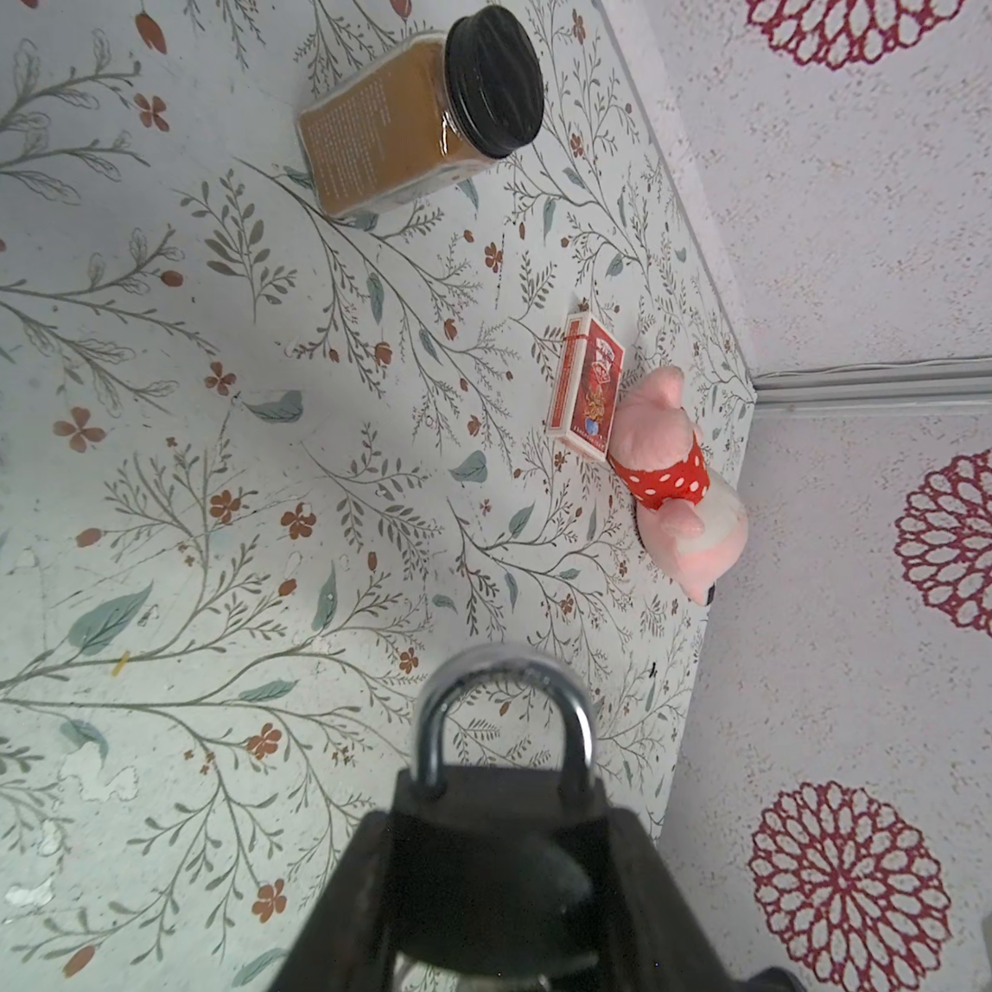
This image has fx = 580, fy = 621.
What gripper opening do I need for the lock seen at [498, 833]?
3.1 cm
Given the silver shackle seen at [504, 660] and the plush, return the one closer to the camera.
the silver shackle
